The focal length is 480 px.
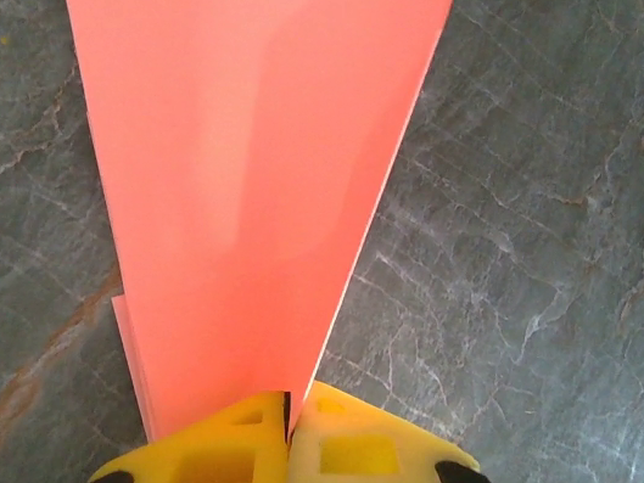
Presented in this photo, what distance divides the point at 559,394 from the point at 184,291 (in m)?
0.097

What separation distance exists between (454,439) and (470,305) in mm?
32

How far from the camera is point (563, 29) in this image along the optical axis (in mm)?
157

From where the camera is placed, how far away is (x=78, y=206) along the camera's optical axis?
9.7 cm

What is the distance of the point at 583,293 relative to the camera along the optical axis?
13.5 cm

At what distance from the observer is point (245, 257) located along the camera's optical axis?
4.06 inches

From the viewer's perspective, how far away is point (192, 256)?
3.92 inches

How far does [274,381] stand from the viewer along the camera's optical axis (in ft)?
0.329

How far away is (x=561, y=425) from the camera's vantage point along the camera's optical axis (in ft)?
0.405

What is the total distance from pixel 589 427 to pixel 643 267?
2.01 inches

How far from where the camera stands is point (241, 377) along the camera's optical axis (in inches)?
3.85

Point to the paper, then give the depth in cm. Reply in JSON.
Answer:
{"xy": [262, 123], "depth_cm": 11.1}

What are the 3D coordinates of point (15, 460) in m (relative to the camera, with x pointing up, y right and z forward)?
(-0.040, -0.056, 0.084)

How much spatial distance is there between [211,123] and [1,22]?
2.00 inches

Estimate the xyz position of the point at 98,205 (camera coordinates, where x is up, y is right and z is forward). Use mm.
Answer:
(8, -48, 98)

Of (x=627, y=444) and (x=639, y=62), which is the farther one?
(x=639, y=62)

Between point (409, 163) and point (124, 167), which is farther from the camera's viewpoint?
point (409, 163)
